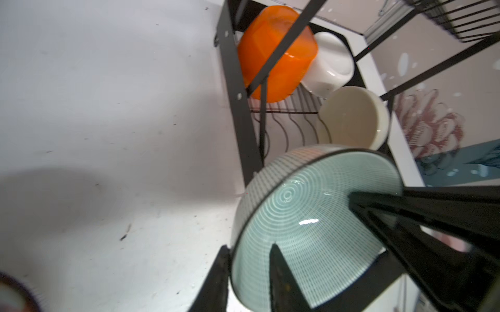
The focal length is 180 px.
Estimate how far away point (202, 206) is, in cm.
22.2
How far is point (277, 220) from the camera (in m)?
0.13
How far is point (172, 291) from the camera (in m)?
0.18
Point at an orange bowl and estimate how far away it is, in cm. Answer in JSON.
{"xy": [293, 66], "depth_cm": 23.7}
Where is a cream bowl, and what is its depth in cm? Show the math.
Pixel: (354, 118)
Endpoints: (318, 112), (388, 121)
Size in pixels = √((388 − 318)² + (121 − 112)²) = 71 px
True size ≈ 10.9 cm
Depth = focal length × true size / size in pixels = 180 × 10.9 / 71 = 27.6 cm
